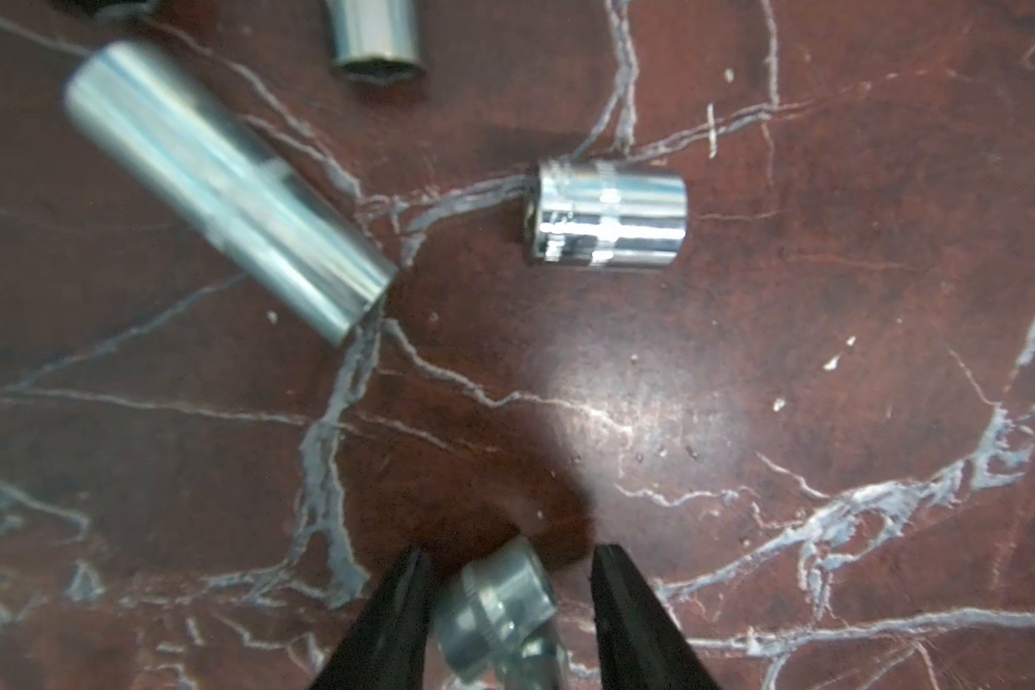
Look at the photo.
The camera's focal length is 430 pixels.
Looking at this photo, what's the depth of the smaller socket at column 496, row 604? It's about 86 millimetres away.
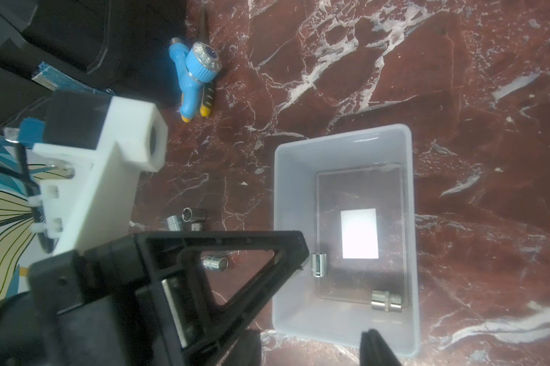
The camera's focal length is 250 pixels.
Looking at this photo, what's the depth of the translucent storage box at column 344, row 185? It's about 258 millimetres away.
